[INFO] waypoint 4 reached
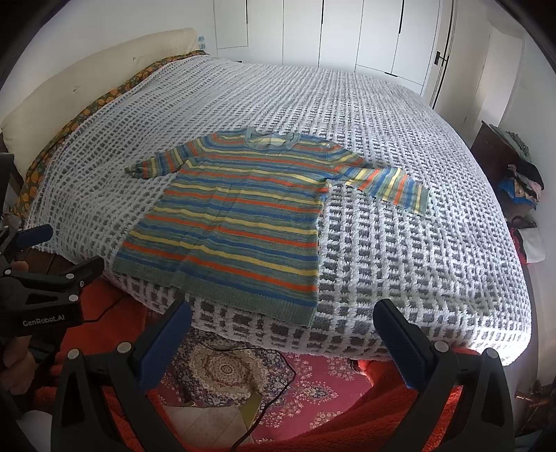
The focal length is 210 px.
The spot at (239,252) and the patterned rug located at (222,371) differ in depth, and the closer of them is the spot at (239,252).
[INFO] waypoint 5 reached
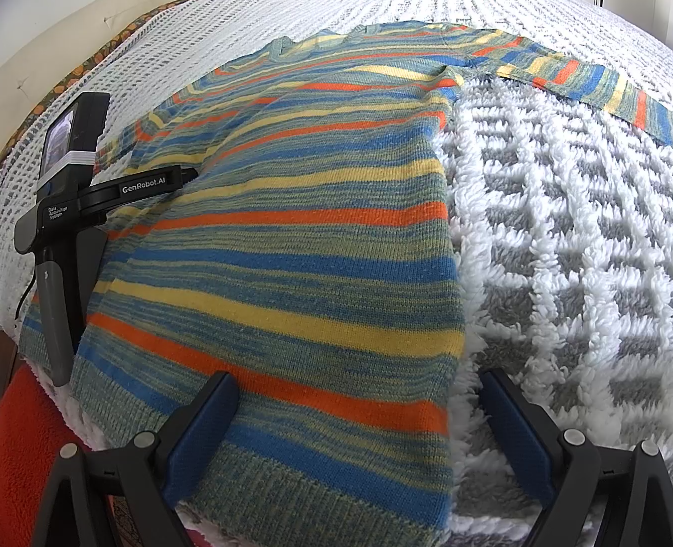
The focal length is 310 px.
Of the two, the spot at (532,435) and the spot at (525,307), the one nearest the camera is the spot at (532,435).
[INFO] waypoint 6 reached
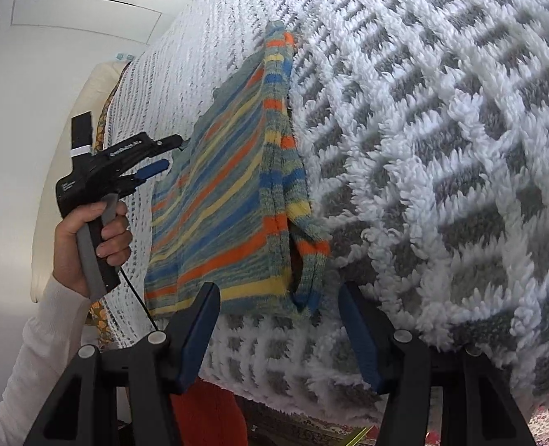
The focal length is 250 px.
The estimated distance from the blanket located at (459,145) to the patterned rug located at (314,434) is 112.8 centimetres.
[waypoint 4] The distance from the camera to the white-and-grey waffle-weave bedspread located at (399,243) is 37.8 centimetres.
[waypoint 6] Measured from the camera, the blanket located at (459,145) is 8.3 centimetres away.
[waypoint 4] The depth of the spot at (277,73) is 117.9 centimetres.
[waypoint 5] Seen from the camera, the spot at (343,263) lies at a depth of 12.2 centimetres.
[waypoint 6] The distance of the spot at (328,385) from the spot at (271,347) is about 5.4 centimetres.
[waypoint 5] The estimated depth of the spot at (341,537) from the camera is 6.6 centimetres.
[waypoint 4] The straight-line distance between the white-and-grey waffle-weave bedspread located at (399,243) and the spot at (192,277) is 39.2 centimetres.
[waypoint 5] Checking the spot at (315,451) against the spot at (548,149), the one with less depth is the spot at (315,451).
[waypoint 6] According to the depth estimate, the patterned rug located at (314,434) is 76.3 centimetres from the camera.
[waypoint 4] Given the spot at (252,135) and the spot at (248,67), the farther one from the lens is the spot at (248,67).
